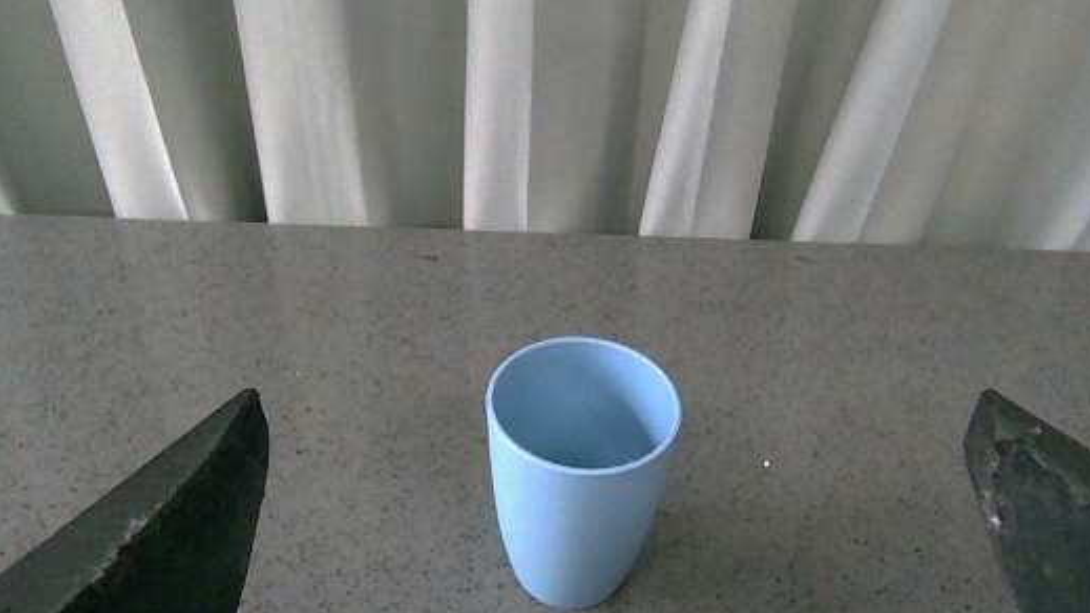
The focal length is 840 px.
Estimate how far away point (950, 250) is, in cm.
66.2
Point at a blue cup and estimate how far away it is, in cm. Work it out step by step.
Location: (580, 410)
Endpoints: (577, 339), (600, 600)
Size in pixels = √((600 − 577)² + (600 − 339)²) = 262 px
True size ≈ 11.5 cm
Depth = focal length × true size / size in pixels = 840 × 11.5 / 262 = 36.9 cm
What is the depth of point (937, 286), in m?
0.616
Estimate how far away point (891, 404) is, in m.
0.504
